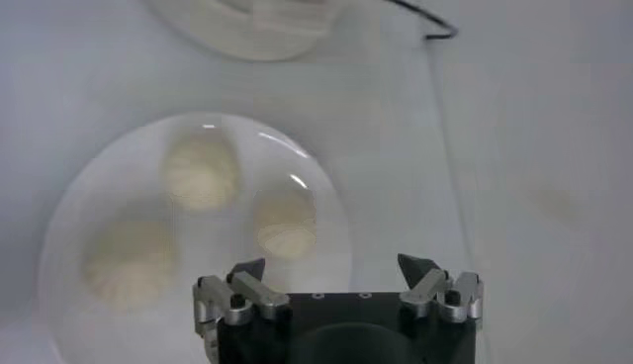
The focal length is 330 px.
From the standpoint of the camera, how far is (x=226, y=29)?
35.6cm

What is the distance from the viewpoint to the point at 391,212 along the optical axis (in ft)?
1.575

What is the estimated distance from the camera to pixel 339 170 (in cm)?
45.4

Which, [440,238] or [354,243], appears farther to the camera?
[440,238]

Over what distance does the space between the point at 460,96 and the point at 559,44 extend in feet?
0.498

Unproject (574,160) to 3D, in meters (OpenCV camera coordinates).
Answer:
(0.314, -0.033, 0.397)

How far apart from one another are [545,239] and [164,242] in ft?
1.543

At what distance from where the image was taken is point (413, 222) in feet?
1.626

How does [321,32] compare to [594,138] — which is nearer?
[321,32]

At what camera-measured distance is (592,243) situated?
0.382 metres

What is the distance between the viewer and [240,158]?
1.250 feet

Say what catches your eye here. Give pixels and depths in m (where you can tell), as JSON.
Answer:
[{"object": "plate", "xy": [336, 232], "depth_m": 0.408}, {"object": "black cord", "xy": [432, 16]}]

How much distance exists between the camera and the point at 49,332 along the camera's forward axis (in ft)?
0.905

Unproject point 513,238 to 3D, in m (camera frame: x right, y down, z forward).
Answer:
(0.281, 0.073, 0.468)

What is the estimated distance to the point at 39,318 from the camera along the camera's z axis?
28.7 cm

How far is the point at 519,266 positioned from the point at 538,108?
0.220 m

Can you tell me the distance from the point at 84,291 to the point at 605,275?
551 mm

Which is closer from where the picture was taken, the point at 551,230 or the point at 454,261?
the point at 551,230
